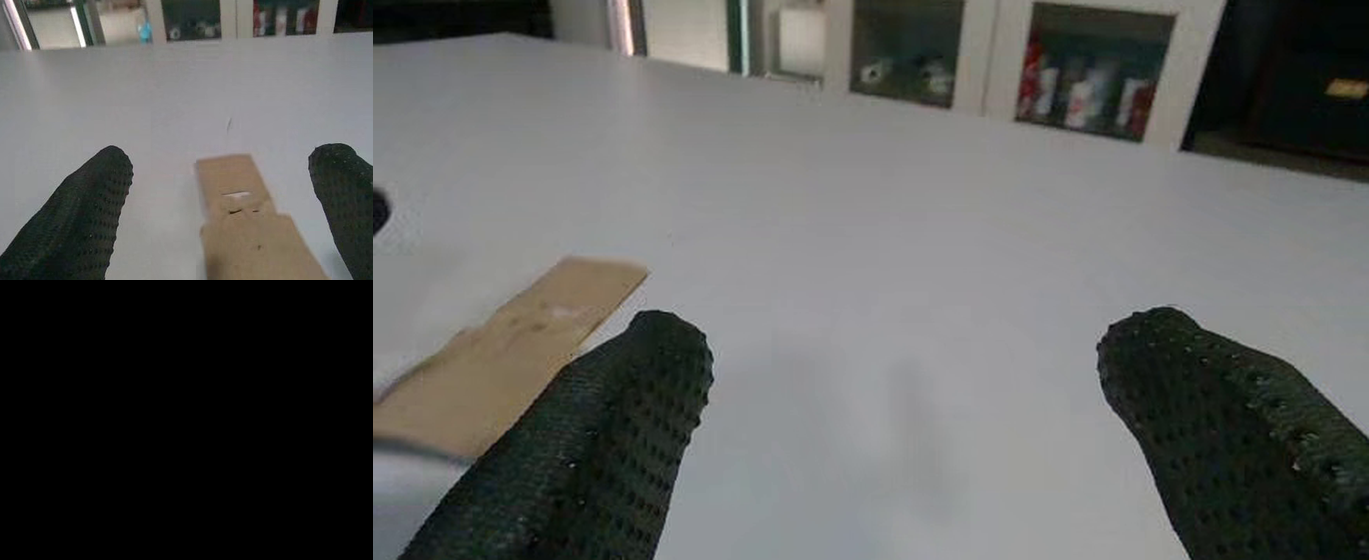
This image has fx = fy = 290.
Query: Can you tell me which is farther away, the cardboard scrap at (252, 233) or the point at (131, 172)? Reply in plain English.
Result: The cardboard scrap at (252, 233), I'd say.
Query: Does the point at (255, 163) sit beyond the 22 in mark from the camera?
Result: no
Query: Is the point at (113, 215) more in the foreground than the point at (227, 107)?
Result: yes
